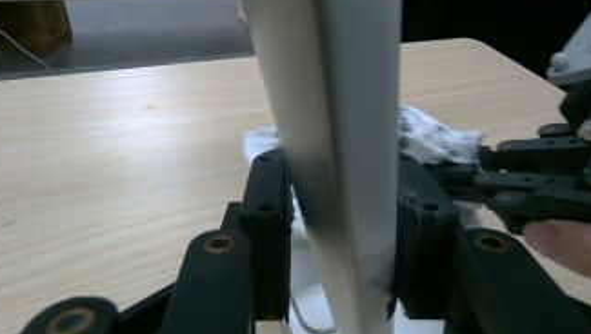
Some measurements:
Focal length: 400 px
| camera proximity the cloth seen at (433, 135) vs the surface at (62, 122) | cloth seen at (433, 135) |
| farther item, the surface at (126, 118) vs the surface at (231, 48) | surface at (231, 48) |
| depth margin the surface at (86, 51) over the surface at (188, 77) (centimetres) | 129.6 |
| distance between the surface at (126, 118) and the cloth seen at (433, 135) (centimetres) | 28.7 |
